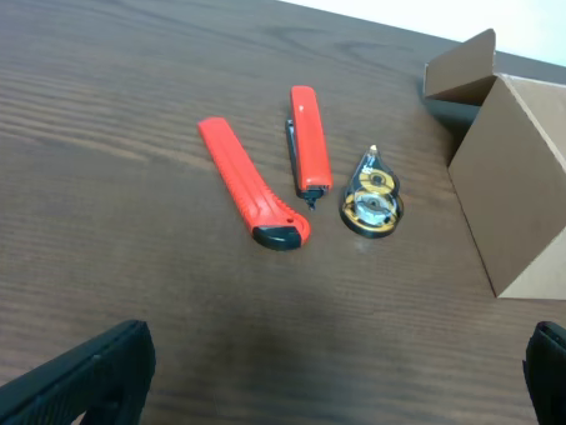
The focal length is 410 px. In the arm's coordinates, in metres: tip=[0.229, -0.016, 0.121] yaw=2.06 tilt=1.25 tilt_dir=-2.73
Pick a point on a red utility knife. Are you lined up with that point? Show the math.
Red utility knife: at (279, 229)
Where the gripper would land if it went straight down: below the picture
Offset right in the picture ≈ -0.011 m
Offset up in the picture ≈ 0.130 m
Picture right, in the arm's axes = (cos(yaw), sin(yaw)) = (cos(2.06), sin(2.06)) = (-0.470, 0.883)
Picture up, in the arm's axes = (-sin(yaw), cos(yaw)) = (-0.883, -0.470)
Move = offset right × picture right + offset up × picture up = -0.011 × (-0.470, 0.883) + 0.130 × (-0.883, -0.470) = (-0.110, -0.071) m
New position = tip + move = (0.229, -0.016) + (-0.110, -0.071) = (0.119, -0.087) m
Distance to move = √((-0.110)² + (-0.071)²) = 0.131 m
Lined up (within 0.02 m)? 0.131 ≥ 0.02, so no
